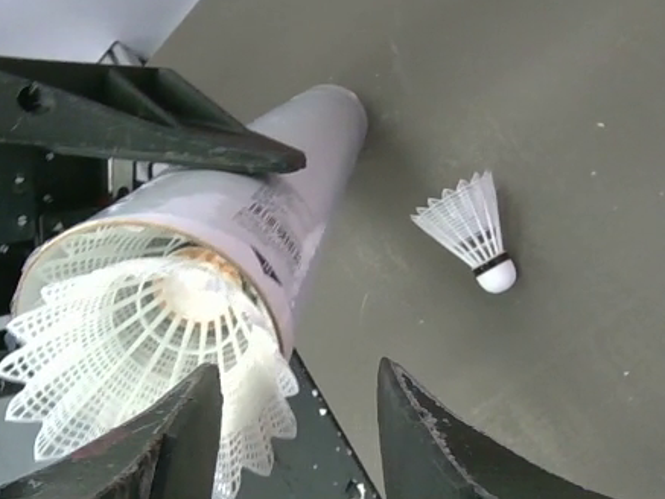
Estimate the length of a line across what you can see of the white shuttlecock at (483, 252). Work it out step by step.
True span ≈ 8.1 cm
Endpoints: (447, 189), (506, 290)
Span in the image = √((506 - 447)² + (290 - 189)²) = 117 px
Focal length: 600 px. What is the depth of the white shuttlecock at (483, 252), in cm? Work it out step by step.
Depth = focal length × true span / span in the image = 600 × 8.1 / 117 = 41.5 cm
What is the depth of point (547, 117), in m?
0.425
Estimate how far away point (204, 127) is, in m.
0.202
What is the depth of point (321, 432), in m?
0.478
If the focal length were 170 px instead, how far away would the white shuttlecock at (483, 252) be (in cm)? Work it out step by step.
Depth = focal length × true span / span in the image = 170 × 8.1 / 117 = 11.8 cm
